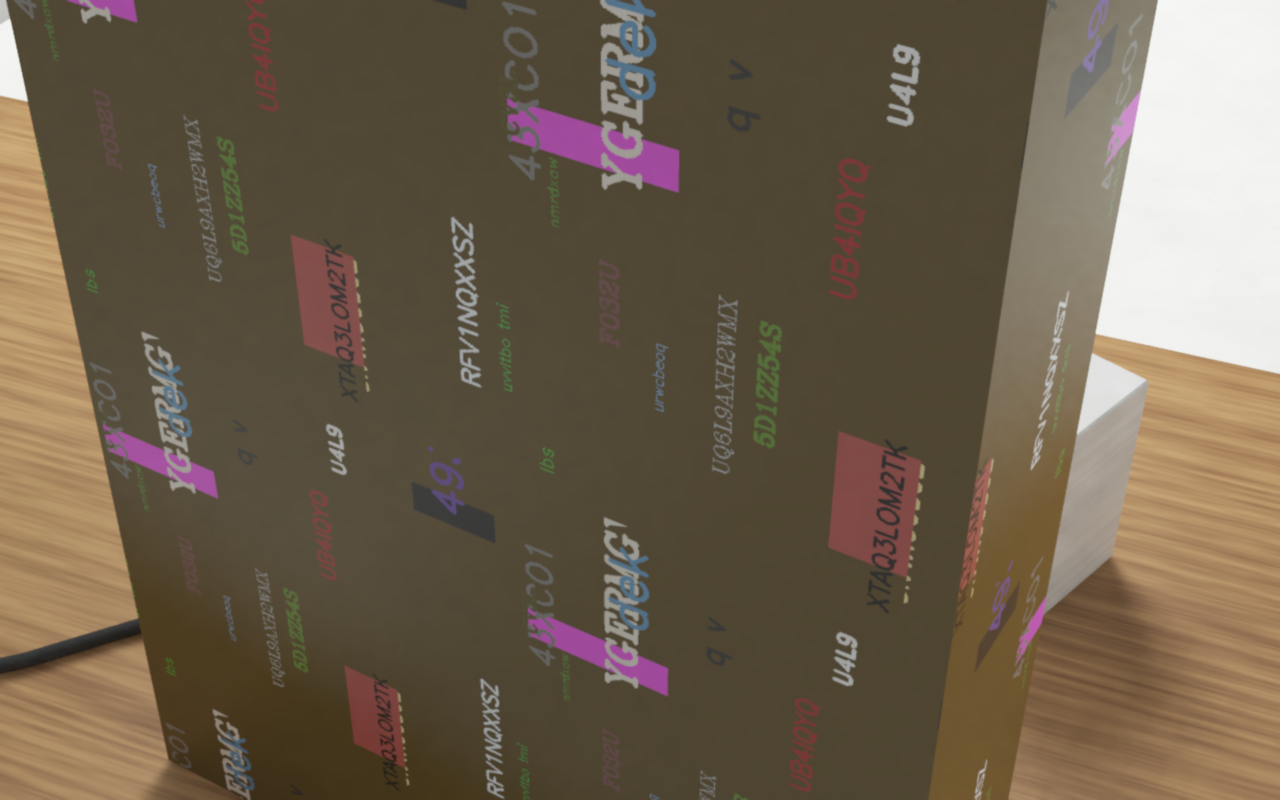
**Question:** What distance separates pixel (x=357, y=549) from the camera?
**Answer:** 41.1 cm

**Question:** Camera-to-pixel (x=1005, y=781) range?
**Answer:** 42.3 cm

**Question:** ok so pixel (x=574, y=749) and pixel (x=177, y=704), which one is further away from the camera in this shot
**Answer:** pixel (x=177, y=704)

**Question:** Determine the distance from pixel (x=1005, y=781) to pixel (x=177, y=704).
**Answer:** 21.3 cm

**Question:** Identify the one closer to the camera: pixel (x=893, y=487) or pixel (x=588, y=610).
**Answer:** pixel (x=893, y=487)

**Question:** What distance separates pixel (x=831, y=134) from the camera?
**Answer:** 28.8 cm

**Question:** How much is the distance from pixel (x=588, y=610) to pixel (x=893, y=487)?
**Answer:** 8.5 cm

